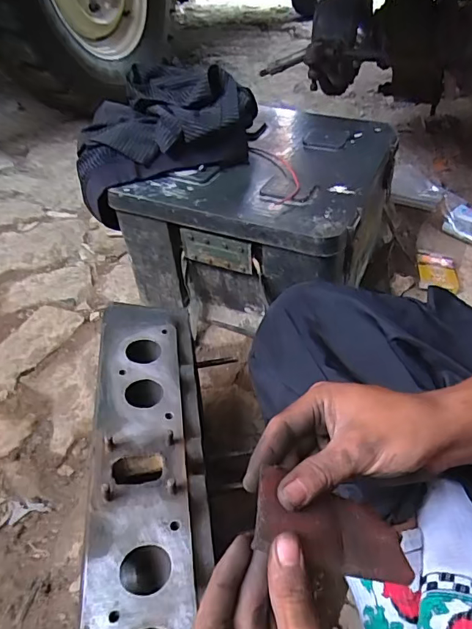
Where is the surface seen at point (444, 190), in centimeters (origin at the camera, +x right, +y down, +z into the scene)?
(50.1, -29.8, 105.8)

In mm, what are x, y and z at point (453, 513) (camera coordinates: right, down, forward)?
(199, 182, 395)

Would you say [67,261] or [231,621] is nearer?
[231,621]

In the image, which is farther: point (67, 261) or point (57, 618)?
point (67, 261)

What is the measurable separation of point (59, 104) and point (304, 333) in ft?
4.227

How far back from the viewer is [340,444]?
28.6 cm

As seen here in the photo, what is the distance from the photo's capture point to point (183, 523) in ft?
1.175

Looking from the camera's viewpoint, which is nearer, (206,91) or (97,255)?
(206,91)

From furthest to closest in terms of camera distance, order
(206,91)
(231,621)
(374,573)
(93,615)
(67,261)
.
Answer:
(67,261)
(206,91)
(93,615)
(374,573)
(231,621)

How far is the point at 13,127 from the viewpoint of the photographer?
1.559m

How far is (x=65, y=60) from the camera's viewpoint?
1302 millimetres

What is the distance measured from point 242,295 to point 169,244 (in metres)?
0.138

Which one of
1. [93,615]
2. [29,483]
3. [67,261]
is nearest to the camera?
[93,615]

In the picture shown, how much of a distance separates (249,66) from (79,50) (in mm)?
887

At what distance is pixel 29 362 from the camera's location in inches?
28.99

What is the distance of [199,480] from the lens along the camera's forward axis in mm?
388

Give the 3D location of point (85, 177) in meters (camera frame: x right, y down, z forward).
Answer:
(-0.213, -0.196, 0.682)

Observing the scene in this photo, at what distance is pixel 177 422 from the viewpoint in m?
0.427

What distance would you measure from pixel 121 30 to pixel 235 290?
3.998 ft

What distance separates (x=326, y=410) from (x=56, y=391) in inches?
19.75

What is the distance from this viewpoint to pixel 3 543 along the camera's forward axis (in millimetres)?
532

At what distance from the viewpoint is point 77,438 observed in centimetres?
62.8
